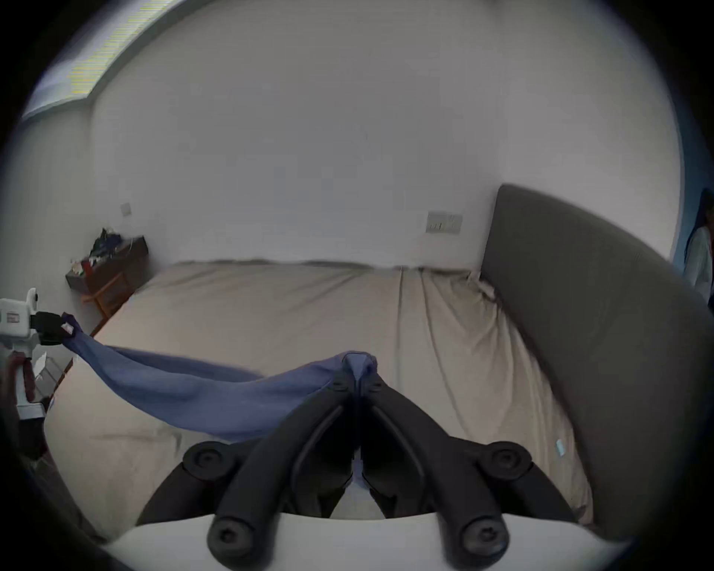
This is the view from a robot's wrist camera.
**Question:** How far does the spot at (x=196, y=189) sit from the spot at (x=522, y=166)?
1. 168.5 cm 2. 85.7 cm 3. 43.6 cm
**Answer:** 1

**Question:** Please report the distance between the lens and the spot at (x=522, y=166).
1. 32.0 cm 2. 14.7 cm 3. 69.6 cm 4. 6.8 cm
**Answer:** 3

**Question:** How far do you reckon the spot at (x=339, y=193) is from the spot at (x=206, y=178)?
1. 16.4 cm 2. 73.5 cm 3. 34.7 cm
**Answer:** 2

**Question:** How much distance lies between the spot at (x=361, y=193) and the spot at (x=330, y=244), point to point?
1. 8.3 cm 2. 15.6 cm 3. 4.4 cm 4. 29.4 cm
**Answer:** 4

